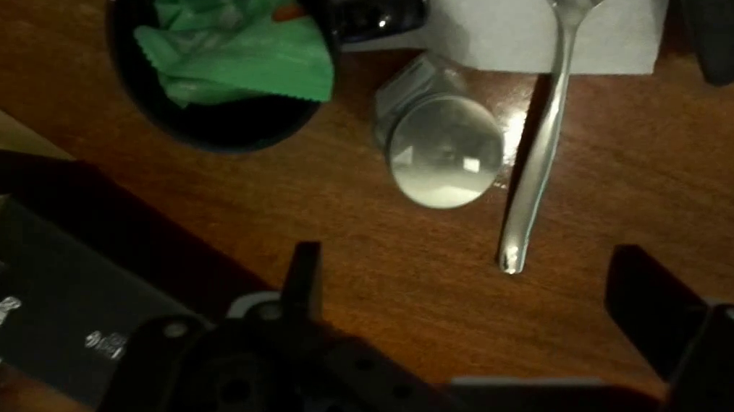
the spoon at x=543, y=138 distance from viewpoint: 292 millimeters
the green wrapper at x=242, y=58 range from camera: 191 millimeters
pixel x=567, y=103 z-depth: 293 millimeters
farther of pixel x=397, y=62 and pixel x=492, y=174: Pixel x=397, y=62
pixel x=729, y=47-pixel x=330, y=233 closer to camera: Pixel x=729, y=47
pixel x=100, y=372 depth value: 272 millimeters
